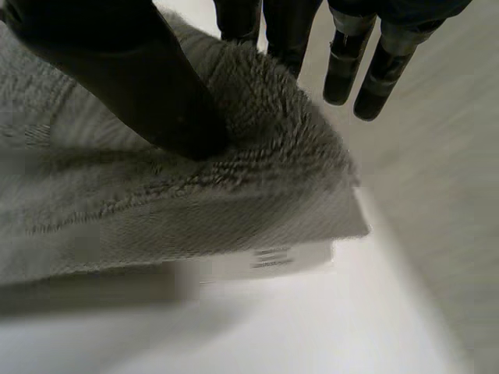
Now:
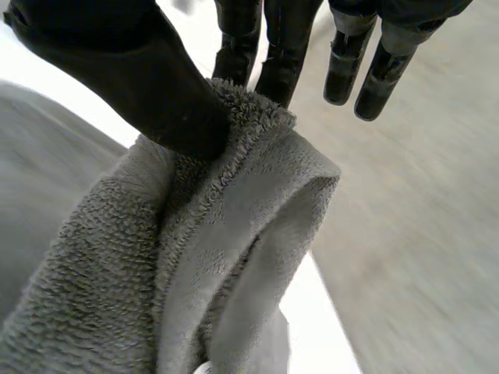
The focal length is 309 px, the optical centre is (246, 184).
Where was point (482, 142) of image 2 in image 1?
out of view
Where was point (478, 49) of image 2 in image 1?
out of view
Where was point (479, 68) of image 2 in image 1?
out of view
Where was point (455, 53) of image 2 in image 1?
out of view
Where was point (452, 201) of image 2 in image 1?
out of view
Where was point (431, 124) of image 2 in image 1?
out of view
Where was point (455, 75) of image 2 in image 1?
out of view
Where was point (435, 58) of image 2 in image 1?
out of view
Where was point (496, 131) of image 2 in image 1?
out of view
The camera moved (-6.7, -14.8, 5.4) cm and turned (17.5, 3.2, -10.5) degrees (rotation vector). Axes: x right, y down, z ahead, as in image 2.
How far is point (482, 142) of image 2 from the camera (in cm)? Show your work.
In image 1: out of view, so can't triangulate
Depth by eye ~ 52.5 cm
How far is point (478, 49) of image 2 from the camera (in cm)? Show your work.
In image 1: out of view, so can't triangulate
Depth by eye ~ 57.1 cm
